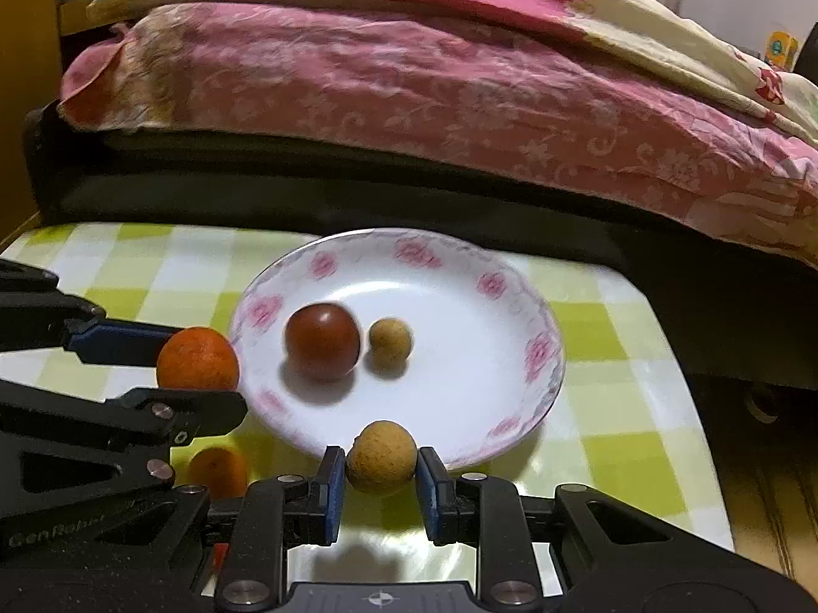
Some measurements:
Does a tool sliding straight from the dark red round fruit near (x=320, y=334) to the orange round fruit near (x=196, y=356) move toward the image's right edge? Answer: no
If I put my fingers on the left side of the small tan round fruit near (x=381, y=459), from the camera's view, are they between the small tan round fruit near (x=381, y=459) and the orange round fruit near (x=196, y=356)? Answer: yes
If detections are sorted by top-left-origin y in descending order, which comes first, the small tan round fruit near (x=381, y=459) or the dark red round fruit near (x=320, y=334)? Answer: the small tan round fruit
